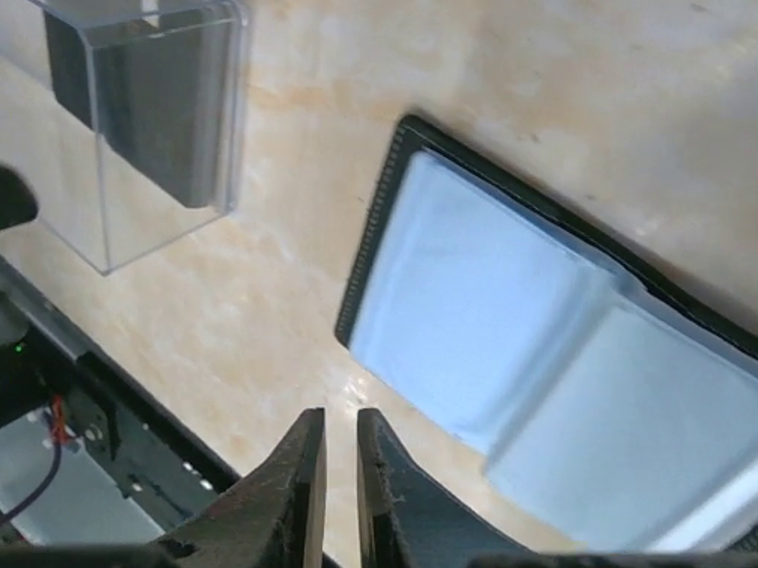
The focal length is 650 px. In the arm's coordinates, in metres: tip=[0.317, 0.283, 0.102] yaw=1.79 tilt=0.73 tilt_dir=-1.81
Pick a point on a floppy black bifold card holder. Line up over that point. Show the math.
Floppy black bifold card holder: pixel (418, 136)
Where the gripper would land: (500, 292)
Offset right in the picture ≈ -0.035 m
Offset up in the picture ≈ 0.040 m
Picture right, in the arm's axes = (cos(yaw), sin(yaw)) = (cos(1.79), sin(1.79)) = (-0.217, 0.976)
Picture up, in the arm's axes = (-sin(yaw), cos(yaw)) = (-0.976, -0.217)
Move = offset right × picture right + offset up × picture up = -0.035 × (-0.217, 0.976) + 0.040 × (-0.976, -0.217) = (-0.031, -0.043) m
Goal = tip + move = (0.317, 0.283) + (-0.031, -0.043) = (0.286, 0.240) m
Length of the move = √((-0.031)² + (-0.043)²) = 0.053 m
Already lined up (within 0.02 m)? 0.053 ≥ 0.02, so no
